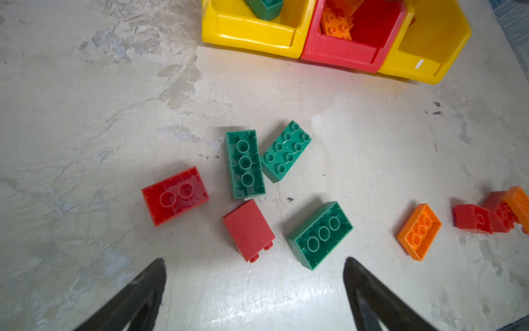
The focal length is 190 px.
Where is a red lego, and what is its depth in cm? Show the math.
Pixel: (248, 229)
Endpoints: (234, 240), (266, 222)
Span in the image = √((266 - 234)² + (240 - 222)²) = 37 px
Physical span ≈ 3.2 cm
Distance = focal length × physical span / span in the image = 190 × 3.2 / 37 = 16.4 cm
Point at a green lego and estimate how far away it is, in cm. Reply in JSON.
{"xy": [319, 234], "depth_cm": 18.5}
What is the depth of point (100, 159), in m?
0.173
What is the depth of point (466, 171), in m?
0.300
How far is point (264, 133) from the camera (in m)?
0.223
